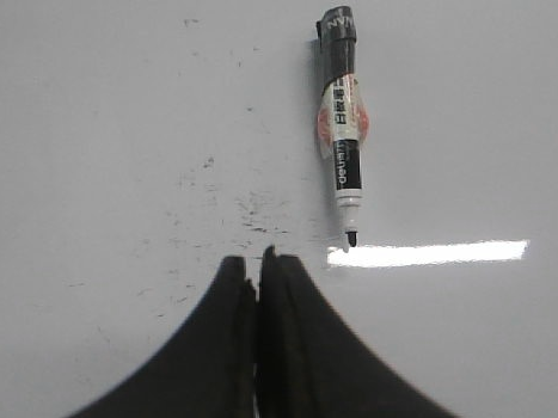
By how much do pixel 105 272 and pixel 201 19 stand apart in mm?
164

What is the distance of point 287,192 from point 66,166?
0.13 m

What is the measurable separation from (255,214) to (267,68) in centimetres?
9.0

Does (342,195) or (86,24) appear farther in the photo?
(86,24)

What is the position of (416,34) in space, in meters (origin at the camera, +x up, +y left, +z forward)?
(0.106, -0.083, 0.355)

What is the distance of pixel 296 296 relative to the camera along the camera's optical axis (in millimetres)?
95

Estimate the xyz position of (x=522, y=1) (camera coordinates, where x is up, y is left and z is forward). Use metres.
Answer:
(0.125, -0.147, 0.355)

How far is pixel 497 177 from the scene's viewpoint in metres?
0.34

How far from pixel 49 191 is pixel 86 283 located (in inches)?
2.34

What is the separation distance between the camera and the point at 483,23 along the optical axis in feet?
1.16

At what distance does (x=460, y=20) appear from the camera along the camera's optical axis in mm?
355

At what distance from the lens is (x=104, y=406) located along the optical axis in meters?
0.06

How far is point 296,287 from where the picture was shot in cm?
9.8

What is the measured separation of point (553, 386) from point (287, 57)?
0.23 meters

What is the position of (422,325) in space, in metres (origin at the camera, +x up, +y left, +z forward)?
(-0.063, -0.078, 0.329)

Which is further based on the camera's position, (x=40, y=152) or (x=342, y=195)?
(x=40, y=152)

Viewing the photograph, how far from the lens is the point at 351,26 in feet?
1.09

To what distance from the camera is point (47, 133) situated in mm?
352

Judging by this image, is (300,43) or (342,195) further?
(300,43)

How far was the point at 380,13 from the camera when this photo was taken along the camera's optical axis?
0.36 meters

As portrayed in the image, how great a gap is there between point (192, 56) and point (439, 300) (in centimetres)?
20.3
